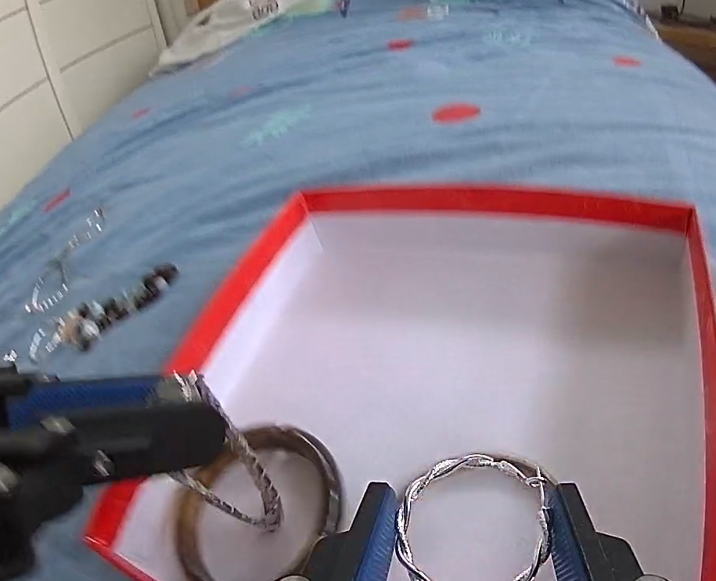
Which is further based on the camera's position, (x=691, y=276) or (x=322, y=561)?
(x=691, y=276)

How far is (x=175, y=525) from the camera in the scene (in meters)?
0.169

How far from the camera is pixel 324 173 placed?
36.6 centimetres

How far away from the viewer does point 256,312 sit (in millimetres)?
239

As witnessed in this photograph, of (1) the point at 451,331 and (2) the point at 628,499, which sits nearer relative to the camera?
(2) the point at 628,499

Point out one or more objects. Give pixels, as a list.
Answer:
- twisted silver hoop (476,529)

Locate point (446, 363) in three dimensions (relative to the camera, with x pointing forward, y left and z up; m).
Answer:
(0.196, -0.037, -0.030)

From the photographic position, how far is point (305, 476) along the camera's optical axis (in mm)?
175

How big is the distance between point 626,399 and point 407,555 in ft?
0.322

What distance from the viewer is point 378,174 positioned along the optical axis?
341 mm

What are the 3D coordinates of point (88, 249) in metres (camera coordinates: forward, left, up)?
(0.406, 0.258, 0.049)

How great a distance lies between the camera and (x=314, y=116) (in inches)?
19.67

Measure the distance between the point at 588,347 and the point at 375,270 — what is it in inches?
4.65

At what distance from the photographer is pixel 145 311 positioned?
29.1cm

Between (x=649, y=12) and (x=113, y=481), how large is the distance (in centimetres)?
178.8

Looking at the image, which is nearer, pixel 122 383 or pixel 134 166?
pixel 122 383

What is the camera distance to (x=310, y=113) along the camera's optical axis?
0.510 metres
